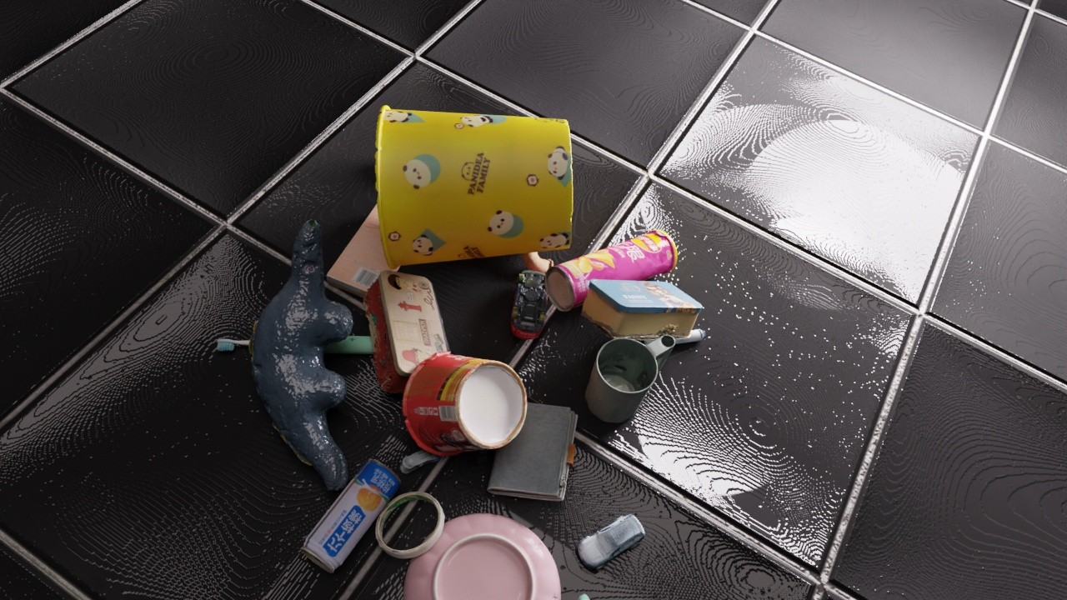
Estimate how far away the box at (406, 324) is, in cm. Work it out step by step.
Endpoints: (381, 272), (404, 390)
Physical size ≈ 16.8 cm
Size in the image = sqrt((404 - 381)^2 + (390 - 272)^2) = 120 px
Focal length ≈ 760 px
Distance from the camera = focal length * physical size / size in the image = 760 * 16.8 / 120 = 106.4 cm
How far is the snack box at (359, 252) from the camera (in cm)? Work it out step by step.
Endpoints: (377, 209), (327, 280)
Physical size ≈ 13.4 cm
Size in the image = sqrt((377 - 327)^2 + (280 - 209)^2) = 87 px
Distance from the camera = focal length * physical size / size in the image = 760 * 13.4 / 87 = 117.1 cm
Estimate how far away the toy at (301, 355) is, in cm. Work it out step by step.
Endpoints: (308, 220), (303, 462)
Physical size ≈ 32.0 cm
Size in the image = sqrt((308 - 303)^2 + (462 - 220)^2) = 242 px
Distance from the camera = focal length * physical size / size in the image = 760 * 32.0 / 242 = 100.5 cm
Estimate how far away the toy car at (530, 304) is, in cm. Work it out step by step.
Endpoints: (538, 271), (526, 339)
Physical size ≈ 10.3 cm
Size in the image = sqrt((538 - 526)^2 + (339 - 271)^2) = 69 px
Distance from the camera = focal length * physical size / size in the image = 760 * 10.3 / 69 = 113.4 cm
